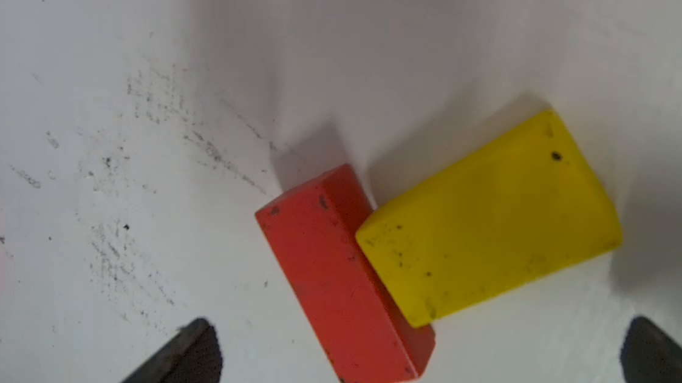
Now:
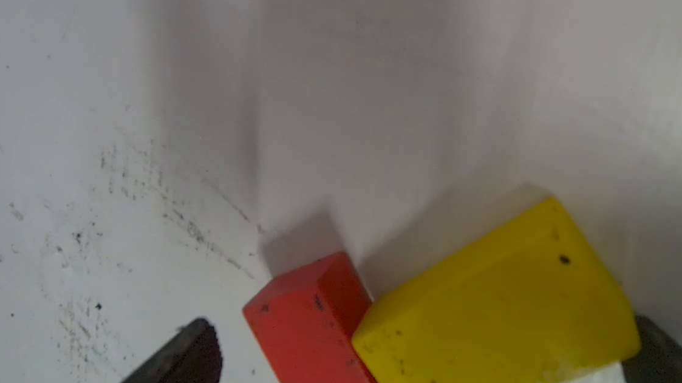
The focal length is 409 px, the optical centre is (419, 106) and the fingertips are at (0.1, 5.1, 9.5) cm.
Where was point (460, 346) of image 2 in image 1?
[454, 238]
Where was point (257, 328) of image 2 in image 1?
[268, 231]
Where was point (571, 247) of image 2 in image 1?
[563, 145]
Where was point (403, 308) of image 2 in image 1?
[403, 204]
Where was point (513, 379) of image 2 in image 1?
[502, 271]
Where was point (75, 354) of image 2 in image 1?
[106, 274]
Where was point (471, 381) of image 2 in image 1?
[464, 273]
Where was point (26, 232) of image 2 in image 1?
[61, 159]
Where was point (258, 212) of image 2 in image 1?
[270, 129]
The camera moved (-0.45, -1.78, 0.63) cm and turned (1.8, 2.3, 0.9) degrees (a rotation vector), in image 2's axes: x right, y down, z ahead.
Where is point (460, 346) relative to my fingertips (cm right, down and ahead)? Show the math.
Match in image 1: (454, 238)
Lens distortion: small
Without the rotation = (454, 238) rotated by (-1.8, -2.3, -0.9) degrees = (440, 252)
Shift in y = 252 - 346 = -94 px
Pixels from centre = 252 - 106 = 146 px
Depth = (focal length * move down - pixels from centre * move ahead) / shift = (409 * (-1.78) - 146 * 0.63) / (-94) = (-728.02 - 91.98) / (-94) = -820 / (-94) = 8.7 cm
Right of the camera: about 0.9 cm
Down from the camera: about 4.8 cm
From the fingertips = (right, down, depth) - fingertips = (0.9, 4.8, 8.7) - (0.1, 5.1, 9.5) = (0.8, -0.3, -0.8) cm
Between the fingers? yes
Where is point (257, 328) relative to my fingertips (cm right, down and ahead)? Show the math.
Match in image 1: (268, 231)
Lens distortion: small
Without the rotation = (268, 231) rotated by (-1.8, -2.3, -0.9) degrees = (250, 250)
Shift in y = 250 - 328 = -78 px
Pixels from centre = 250 - 106 = 144 px
Depth = (focal length * move down - pixels from centre * move ahead) / shift = (409 * (-1.78) - 144 * 0.63) / (-78) = (-728.02 - 90.72) / (-78) = -818.74 / (-78) = 10.5 cm
Right of the camera: about -4.2 cm
Down from the camera: about 5.3 cm
From the fingertips = (right, down, depth) - fingertips = (-4.2, 5.3, 10.5) - (0.1, 5.1, 9.5) = (-4.3, 0.2, 1.0) cm
Between the fingers? maybe
